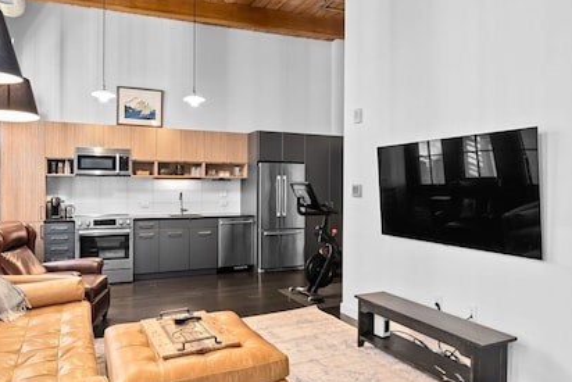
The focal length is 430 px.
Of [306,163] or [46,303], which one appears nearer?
[46,303]

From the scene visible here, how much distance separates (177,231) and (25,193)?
199cm

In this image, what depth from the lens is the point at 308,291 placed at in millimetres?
5169

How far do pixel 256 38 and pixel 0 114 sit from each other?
431 centimetres

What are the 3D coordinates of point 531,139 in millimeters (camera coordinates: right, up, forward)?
(1440, 306, 2633)

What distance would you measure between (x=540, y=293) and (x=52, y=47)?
6158mm

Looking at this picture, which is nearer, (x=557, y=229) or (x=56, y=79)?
(x=557, y=229)

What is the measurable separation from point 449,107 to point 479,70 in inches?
13.5

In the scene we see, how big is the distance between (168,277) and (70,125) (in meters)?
2.45

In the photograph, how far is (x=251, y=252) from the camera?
6495 mm

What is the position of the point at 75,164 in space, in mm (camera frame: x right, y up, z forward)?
(-2814, 353, 5557)

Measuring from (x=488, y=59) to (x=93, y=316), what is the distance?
369cm

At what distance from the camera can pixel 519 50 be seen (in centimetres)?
276

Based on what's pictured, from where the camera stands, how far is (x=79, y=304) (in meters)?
3.12

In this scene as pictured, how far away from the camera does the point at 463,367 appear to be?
281 centimetres

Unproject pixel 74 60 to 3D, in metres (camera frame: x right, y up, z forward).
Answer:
(-2.97, 1.83, 5.80)

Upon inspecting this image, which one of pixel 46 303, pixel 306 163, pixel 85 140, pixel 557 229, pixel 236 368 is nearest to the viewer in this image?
pixel 236 368

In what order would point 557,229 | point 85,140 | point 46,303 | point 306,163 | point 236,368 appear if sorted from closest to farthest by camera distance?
1. point 236,368
2. point 557,229
3. point 46,303
4. point 85,140
5. point 306,163

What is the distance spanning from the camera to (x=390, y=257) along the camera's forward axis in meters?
3.87

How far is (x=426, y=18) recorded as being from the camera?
3.44m

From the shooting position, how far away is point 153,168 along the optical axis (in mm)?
6172

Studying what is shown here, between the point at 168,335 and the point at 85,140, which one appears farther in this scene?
the point at 85,140

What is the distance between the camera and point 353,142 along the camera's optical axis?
430 centimetres
